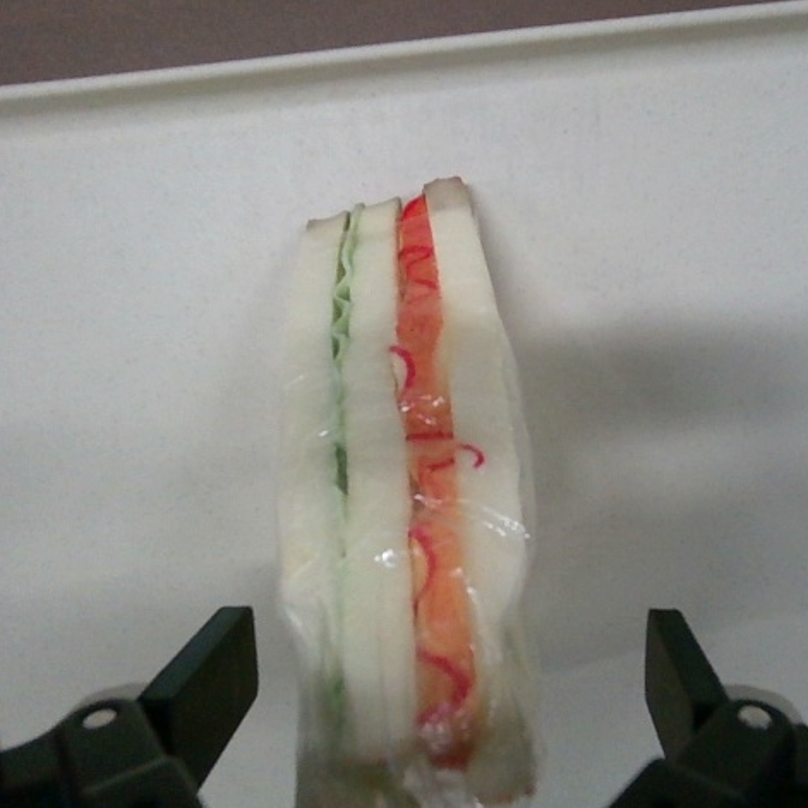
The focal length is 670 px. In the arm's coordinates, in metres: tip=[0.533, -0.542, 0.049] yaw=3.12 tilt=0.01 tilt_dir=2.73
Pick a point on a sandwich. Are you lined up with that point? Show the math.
Sandwich: at (404, 500)
Going straight down, the gripper lands at: (456, 618)
Gap right in the image ≈ -0.008 m
Gap up in the image ≈ 0.040 m
Image right, in the arm's axes = (cos(yaw), sin(yaw)) = (cos(3.12), sin(3.12)) = (-1.000, 0.022)
Image up, in the arm's axes = (-sin(yaw), cos(yaw)) = (-0.022, -1.000)
Move = gap right × image right + gap up × image up = -0.008 × (-1.000, 0.022) + 0.040 × (-0.022, -1.000) = (0.007, -0.040) m
New position = tip + move = (0.533, -0.542) + (0.007, -0.040) = (0.540, -0.582) m
Distance to move = √(0.007² + (-0.040)²) = 0.041 m
Lined up (within 0.02 m)? 0.041 ≥ 0.02, so no
